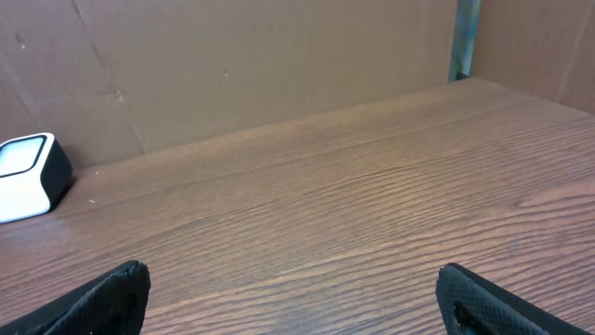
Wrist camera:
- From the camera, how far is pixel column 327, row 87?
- 24.1 inches
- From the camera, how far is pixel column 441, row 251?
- 11.4 inches
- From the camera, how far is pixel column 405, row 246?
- 11.9 inches
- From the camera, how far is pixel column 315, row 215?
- 14.2 inches
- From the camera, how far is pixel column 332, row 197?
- 15.2 inches
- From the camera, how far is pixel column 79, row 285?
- 12.7 inches
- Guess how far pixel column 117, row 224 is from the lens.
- 16.0 inches
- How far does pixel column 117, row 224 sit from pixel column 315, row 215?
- 10.6 inches
